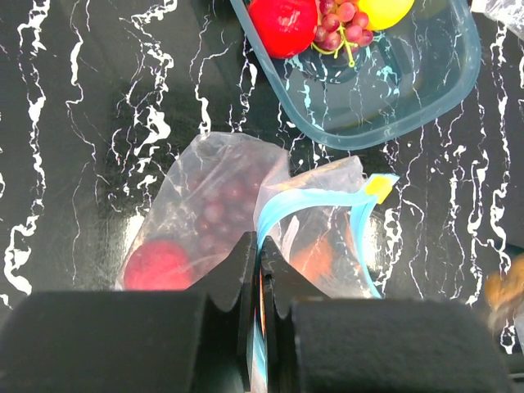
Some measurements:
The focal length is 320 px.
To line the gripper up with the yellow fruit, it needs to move 0.142 metres right.
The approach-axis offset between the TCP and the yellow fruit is 0.323 metres.
